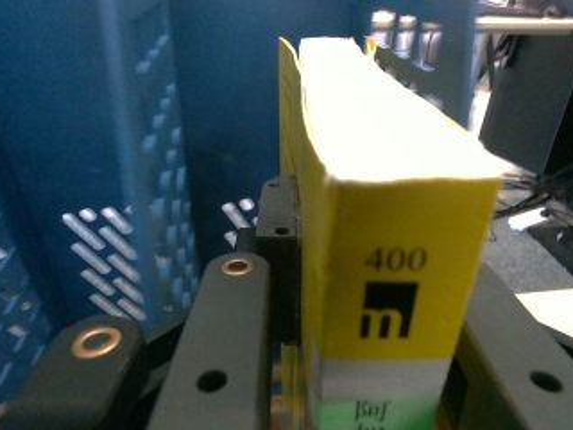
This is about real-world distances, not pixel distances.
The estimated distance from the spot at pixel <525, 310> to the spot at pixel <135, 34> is 104 mm.
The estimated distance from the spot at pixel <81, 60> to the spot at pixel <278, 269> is 137 mm.
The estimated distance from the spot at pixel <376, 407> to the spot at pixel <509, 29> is 1448 mm.
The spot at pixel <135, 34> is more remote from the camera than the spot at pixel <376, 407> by 34 mm.
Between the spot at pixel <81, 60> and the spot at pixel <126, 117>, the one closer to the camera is the spot at pixel <126, 117>.
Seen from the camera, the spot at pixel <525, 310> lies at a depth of 64 mm.
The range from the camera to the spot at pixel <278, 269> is 85 mm.
